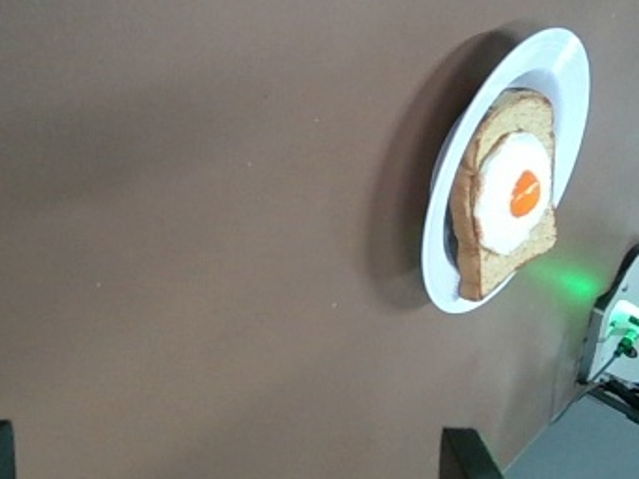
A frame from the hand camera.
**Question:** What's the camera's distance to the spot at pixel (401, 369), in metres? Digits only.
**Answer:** 0.605

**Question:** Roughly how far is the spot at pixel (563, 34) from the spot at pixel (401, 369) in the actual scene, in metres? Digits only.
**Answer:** 0.288

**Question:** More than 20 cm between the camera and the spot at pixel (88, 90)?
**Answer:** yes

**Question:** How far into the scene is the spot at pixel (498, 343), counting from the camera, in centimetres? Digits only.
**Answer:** 75.4

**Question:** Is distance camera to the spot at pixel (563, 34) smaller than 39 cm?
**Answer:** no

